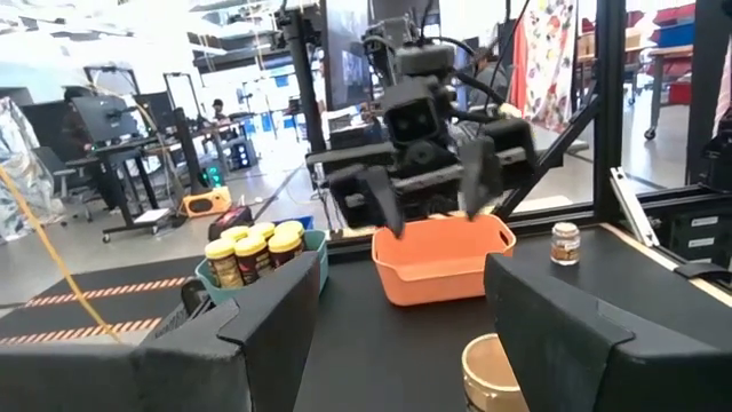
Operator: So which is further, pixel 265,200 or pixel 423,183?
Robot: That would be pixel 265,200.
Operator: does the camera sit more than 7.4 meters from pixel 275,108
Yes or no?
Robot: No
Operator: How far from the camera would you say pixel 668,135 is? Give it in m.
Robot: Pixel 668,135 sits about 3.99 meters away.
